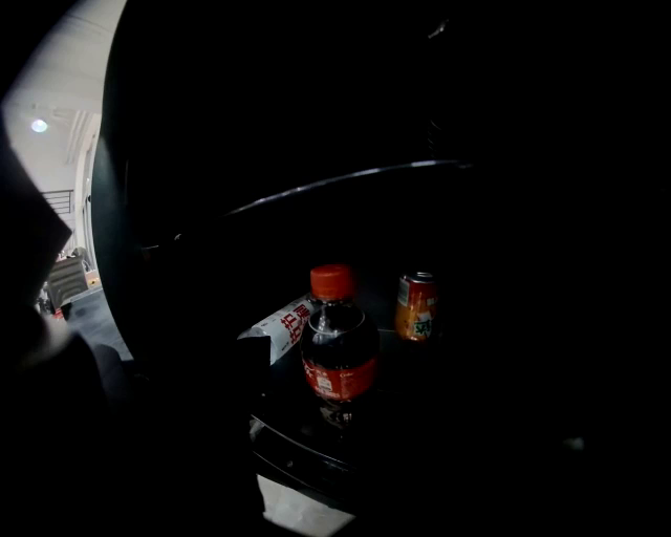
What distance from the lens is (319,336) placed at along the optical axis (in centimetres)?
11.1

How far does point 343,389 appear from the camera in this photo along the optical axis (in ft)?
0.356

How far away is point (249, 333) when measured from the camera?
211mm

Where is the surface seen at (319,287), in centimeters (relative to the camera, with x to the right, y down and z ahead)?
(-0.7, 1.7, 10.8)

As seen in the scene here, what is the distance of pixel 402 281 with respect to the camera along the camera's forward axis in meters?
0.222

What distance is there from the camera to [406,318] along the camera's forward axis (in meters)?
0.221

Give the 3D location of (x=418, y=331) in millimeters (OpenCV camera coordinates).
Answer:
(133, 105, 209)

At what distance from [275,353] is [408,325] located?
0.662 ft

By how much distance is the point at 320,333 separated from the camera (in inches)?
4.37

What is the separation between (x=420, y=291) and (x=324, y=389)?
0.565 feet

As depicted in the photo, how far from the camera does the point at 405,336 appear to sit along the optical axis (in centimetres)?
22.6

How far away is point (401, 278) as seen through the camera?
224mm

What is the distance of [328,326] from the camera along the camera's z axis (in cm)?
11.1

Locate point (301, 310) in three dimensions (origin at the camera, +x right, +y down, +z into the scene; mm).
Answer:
(-51, 87, 273)
